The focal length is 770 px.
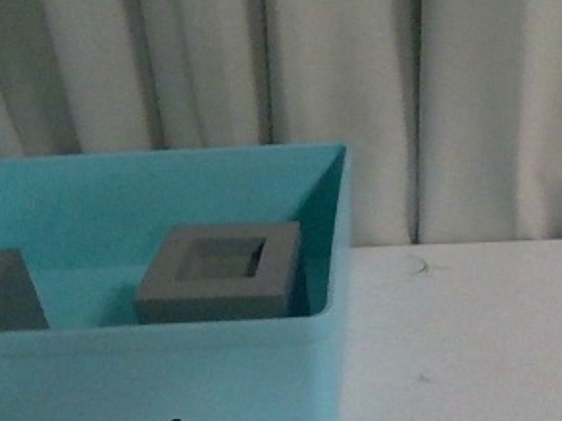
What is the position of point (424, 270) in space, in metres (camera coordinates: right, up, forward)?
(0.115, -0.048, 0.607)

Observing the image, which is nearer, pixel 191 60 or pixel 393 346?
pixel 393 346

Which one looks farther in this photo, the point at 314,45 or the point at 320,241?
the point at 320,241

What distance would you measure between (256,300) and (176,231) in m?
0.102

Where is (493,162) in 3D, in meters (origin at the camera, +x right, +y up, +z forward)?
(0.167, 0.038, 0.590)

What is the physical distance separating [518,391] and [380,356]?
98mm

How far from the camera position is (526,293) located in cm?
55.9

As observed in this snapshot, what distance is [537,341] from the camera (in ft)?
1.667

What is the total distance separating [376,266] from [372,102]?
0.131 m

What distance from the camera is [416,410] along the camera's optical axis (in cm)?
46.6

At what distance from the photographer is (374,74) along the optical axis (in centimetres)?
57.5

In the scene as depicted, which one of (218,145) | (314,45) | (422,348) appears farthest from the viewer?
(218,145)

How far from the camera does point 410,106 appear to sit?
23.18 inches

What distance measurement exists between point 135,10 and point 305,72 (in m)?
0.129

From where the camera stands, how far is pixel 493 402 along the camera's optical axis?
1.511 feet

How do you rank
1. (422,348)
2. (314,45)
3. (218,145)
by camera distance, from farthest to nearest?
(218,145) → (314,45) → (422,348)

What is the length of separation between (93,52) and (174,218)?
138mm

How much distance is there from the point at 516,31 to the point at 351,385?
0.270 m

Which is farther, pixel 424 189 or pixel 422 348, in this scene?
pixel 424 189

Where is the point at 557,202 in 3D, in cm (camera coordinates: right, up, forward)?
(23.1, 0.7, 61.8)

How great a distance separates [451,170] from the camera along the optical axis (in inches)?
23.64

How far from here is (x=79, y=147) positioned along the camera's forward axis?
653mm

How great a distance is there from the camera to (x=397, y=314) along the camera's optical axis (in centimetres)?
55.7
